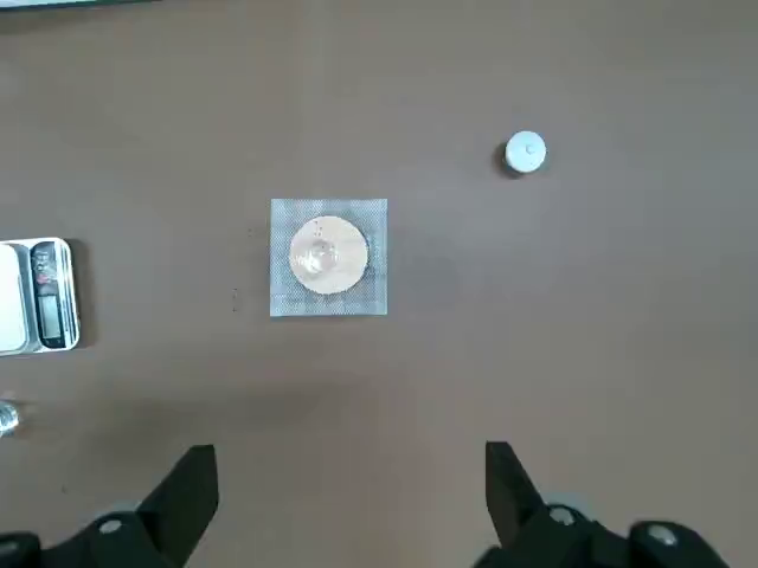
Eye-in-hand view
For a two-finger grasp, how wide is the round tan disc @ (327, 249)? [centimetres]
8.2 centimetres.
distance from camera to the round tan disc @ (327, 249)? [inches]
19.2 inches.
